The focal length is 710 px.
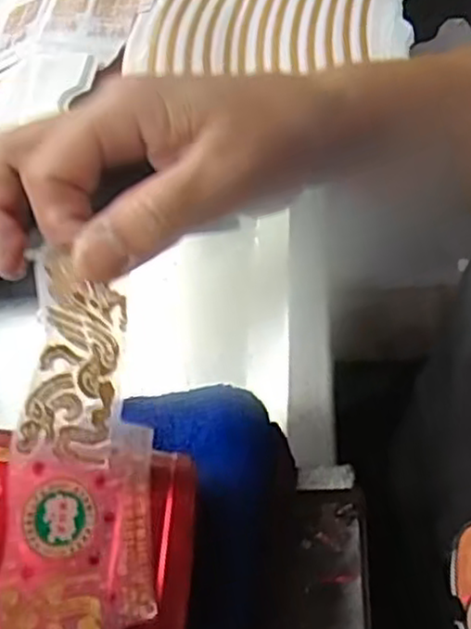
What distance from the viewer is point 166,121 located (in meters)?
0.234

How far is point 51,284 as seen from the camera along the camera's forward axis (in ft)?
0.761

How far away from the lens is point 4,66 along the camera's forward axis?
537 millimetres

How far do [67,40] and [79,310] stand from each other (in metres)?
0.369

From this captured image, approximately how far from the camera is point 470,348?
30.4 cm

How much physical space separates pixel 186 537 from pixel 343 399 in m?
0.154

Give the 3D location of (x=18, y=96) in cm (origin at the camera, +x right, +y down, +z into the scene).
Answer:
(-15.4, -15.5, 50.4)

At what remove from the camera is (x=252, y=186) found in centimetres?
23.7

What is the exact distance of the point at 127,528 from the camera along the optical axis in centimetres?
22.6

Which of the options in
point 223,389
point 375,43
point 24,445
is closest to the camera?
point 24,445

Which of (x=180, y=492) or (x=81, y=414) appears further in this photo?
(x=180, y=492)

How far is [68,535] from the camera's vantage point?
21.8 cm

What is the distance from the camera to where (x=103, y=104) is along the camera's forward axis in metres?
0.233

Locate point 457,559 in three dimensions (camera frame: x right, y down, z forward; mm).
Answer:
(103, 112, 336)

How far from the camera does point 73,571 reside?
0.215 m

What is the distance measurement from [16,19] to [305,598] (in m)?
0.483

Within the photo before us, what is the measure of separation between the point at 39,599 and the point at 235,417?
12.3 cm

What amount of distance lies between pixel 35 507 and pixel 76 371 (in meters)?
0.040

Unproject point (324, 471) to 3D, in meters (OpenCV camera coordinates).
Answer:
(0.038, 0.066, 0.308)

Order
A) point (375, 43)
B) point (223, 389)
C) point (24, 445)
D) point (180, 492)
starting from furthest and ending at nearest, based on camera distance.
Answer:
point (375, 43)
point (223, 389)
point (180, 492)
point (24, 445)

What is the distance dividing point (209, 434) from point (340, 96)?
0.148 m

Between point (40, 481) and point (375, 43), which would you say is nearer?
point (40, 481)
